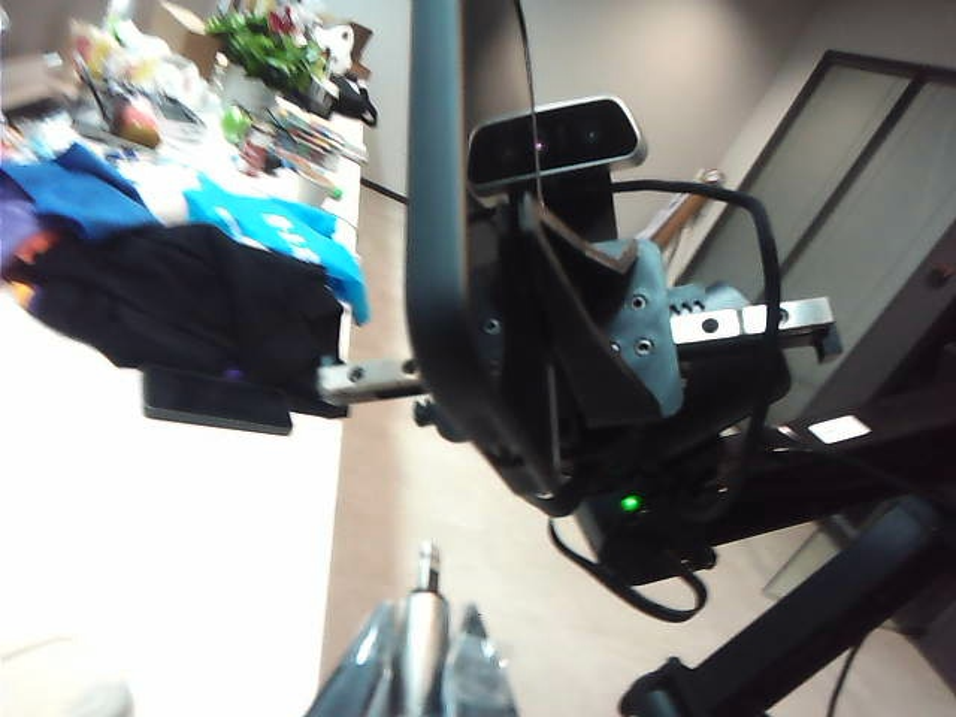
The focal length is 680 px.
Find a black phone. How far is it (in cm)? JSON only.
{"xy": [184, 396], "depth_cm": 71.5}
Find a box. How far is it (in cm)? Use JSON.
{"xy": [174, 23], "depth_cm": 162.9}
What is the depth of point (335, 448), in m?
0.779
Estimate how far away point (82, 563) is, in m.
0.507
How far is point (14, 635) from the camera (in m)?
0.439
